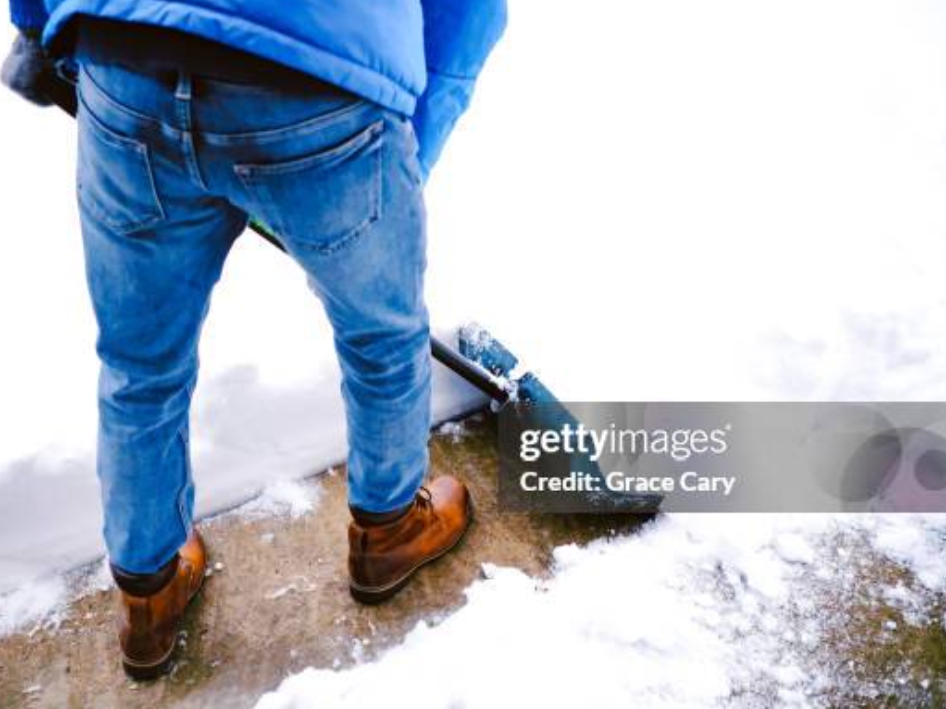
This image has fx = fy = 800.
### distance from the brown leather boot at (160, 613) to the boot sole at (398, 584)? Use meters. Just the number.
0.37

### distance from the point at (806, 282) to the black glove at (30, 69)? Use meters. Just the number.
1.54

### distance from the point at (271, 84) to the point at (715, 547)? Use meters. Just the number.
1.06

